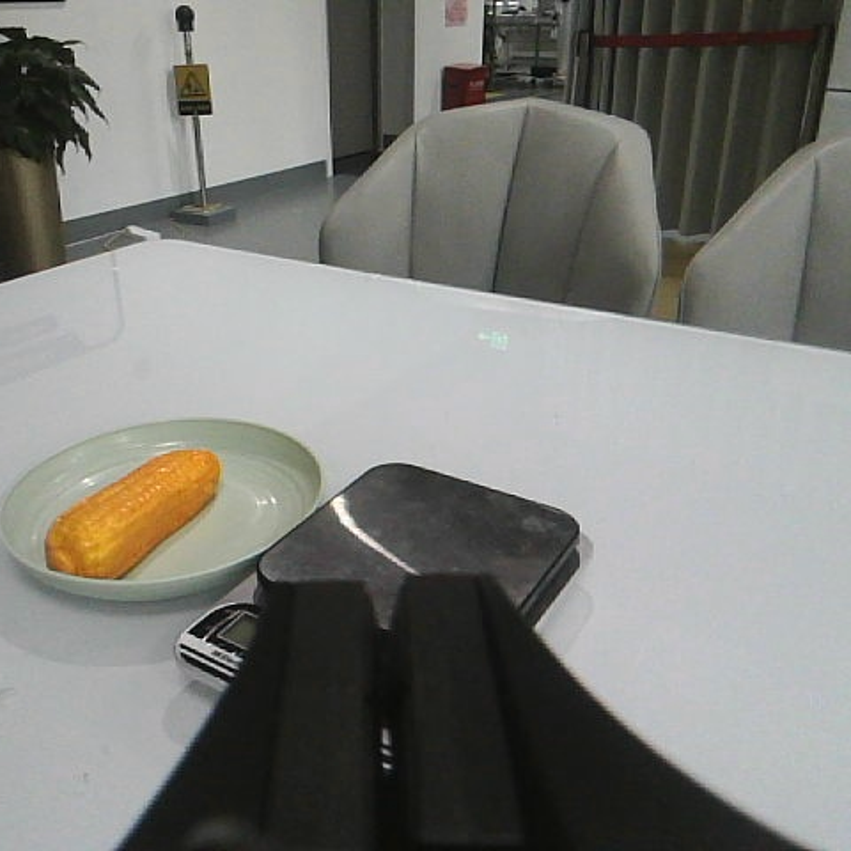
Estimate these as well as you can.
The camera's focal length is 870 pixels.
[INFO] required jaw opening for the corn: 0.04 m.
[INFO] the plate range from camera: 0.59 m.
[INFO] the corn distance from lens: 0.49 m.
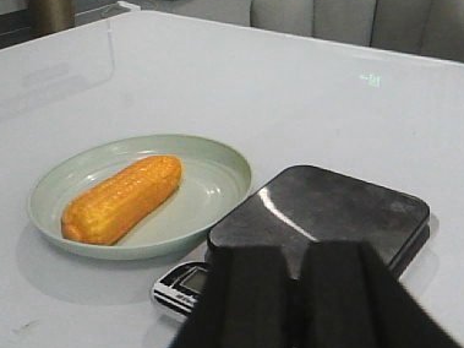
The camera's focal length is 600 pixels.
[INFO] the corn range from camera: 0.48 m.
[INFO] the plate distance from lens: 0.59 m.
